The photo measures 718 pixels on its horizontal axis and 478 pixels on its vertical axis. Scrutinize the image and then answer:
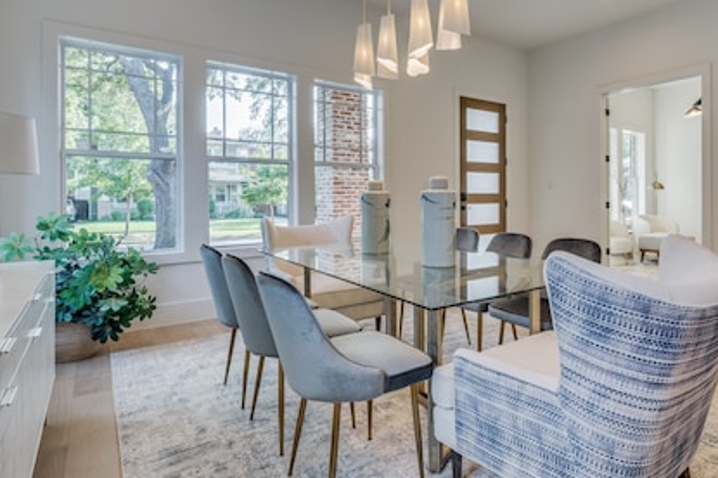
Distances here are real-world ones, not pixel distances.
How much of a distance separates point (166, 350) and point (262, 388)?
1.12m

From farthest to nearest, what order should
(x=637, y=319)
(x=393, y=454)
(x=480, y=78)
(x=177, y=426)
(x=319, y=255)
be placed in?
(x=480, y=78) → (x=319, y=255) → (x=177, y=426) → (x=393, y=454) → (x=637, y=319)

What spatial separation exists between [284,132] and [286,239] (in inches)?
58.5

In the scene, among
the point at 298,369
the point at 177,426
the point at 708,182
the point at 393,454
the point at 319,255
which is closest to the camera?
the point at 298,369

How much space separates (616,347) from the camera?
3.40 ft

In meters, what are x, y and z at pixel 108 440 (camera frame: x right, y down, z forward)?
(-1.09, 0.89, 2.36)

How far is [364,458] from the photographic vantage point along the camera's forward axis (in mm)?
2026

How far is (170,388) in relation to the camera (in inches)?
114

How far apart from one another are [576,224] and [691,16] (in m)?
2.66

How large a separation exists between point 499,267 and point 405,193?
9.76 ft

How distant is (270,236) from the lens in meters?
3.32

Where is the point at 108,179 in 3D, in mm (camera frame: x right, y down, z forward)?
(-1938, -504, 3965)

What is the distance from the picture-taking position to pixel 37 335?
1.85m

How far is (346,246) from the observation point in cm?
330

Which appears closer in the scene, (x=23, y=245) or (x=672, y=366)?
(x=672, y=366)

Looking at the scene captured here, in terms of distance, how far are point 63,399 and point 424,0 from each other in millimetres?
2889

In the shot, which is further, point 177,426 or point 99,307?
point 99,307

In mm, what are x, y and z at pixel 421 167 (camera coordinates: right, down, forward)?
(770, -865, 5268)

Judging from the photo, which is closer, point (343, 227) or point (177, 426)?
point (177, 426)

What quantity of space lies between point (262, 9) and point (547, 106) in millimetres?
3840

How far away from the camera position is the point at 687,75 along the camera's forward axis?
418 centimetres

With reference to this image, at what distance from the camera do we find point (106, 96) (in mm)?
3914

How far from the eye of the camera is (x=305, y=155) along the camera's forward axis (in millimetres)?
4562
